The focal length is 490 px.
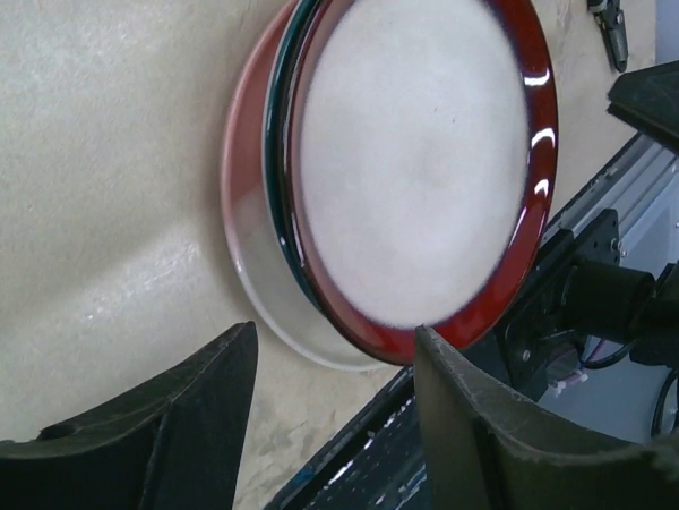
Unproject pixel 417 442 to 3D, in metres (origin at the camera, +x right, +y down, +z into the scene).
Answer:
(0.053, 0.127, 0.330)

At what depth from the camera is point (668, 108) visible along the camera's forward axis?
0.746 feet

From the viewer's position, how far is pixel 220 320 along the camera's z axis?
0.732 ft

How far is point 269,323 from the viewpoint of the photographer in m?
0.221

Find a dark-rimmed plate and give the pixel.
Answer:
(246, 228)

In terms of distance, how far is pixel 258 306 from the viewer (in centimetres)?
21.8

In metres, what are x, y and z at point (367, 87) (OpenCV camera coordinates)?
(0.012, -0.073, 0.212)

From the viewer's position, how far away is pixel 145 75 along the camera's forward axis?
0.183 m

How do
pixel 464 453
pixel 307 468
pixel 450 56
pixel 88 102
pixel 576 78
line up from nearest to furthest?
pixel 464 453 → pixel 88 102 → pixel 450 56 → pixel 307 468 → pixel 576 78

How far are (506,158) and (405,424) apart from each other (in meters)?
0.181

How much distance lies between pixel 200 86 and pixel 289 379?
147 mm

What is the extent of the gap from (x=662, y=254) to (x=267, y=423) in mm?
563

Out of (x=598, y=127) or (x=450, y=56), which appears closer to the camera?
(x=450, y=56)

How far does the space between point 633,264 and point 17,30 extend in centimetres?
57.8

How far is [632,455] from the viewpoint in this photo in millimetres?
38

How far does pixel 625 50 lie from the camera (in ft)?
1.357

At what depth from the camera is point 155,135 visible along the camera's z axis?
190 millimetres

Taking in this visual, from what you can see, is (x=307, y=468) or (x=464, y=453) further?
(x=307, y=468)
